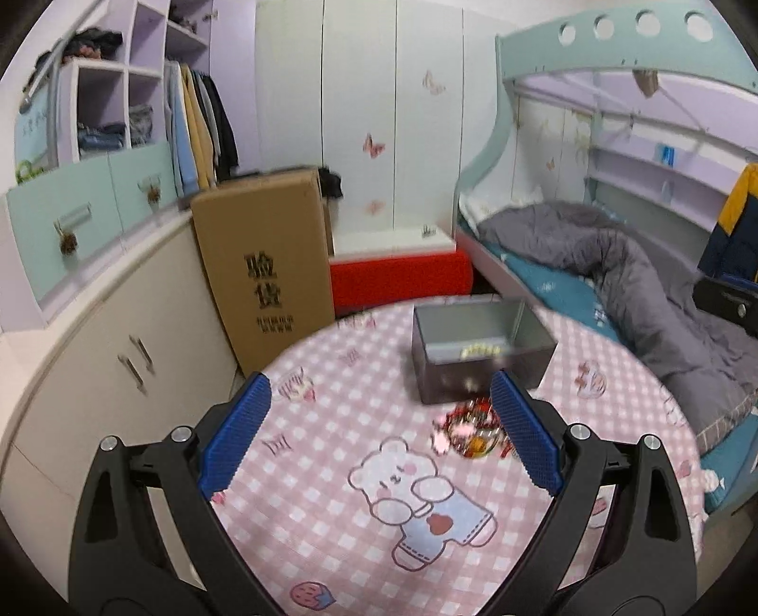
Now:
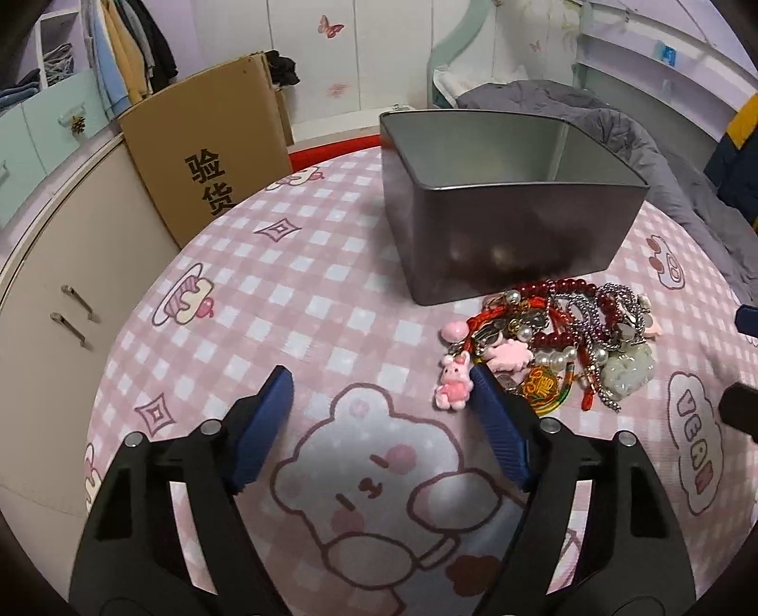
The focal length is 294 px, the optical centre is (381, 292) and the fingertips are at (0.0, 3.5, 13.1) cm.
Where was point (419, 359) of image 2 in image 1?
[422, 429]
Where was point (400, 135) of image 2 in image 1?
[426, 318]
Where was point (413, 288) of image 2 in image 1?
[422, 396]
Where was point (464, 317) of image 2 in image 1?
[445, 413]
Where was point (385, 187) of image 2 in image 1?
[413, 339]
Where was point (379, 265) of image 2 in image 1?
[406, 383]
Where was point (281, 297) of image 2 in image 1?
[355, 395]
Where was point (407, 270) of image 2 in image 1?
[419, 388]
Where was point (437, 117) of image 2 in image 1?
[447, 310]
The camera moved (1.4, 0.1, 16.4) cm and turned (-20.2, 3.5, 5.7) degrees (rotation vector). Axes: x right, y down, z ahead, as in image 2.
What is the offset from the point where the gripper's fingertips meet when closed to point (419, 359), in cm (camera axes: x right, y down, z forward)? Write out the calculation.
Match in image 1: (422, 429)
Lens distortion: too large to triangulate
Estimated depth ~ 12.8 cm
Right of the camera = (x - centre x) * depth / focal length = (419 - 381) * 12.8 / 294 = 1.7 cm
Down from the camera = (y - centre y) * depth / focal length = (359 - 292) * 12.8 / 294 = 2.9 cm
Offset = (right, down, depth) - fingertips = (1.7, 2.9, 12.8) - (0.0, 3.5, 13.1) = (1.7, -0.6, -0.3) cm
Would the fingertips close on that exact spot? yes
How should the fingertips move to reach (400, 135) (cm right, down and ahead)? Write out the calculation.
Match in image 1: (426, 318)
Lens distortion: too large to triangulate
Estimated depth ~ 15.9 cm
Right of the camera ~ 1.2 cm
Down from the camera ~ -9.5 cm
Offset = (right, down, depth) - fingertips = (1.2, -9.5, 15.9) - (0.0, 3.5, 13.1) = (1.2, -13.0, 2.8) cm
Would the fingertips close on that exact spot? no
